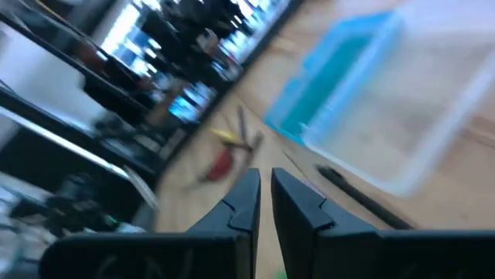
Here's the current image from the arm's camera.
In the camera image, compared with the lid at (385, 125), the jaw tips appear lower.
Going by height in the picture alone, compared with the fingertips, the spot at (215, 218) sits lower.
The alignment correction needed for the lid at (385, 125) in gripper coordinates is 13.8 centimetres right and 2.4 centimetres down.
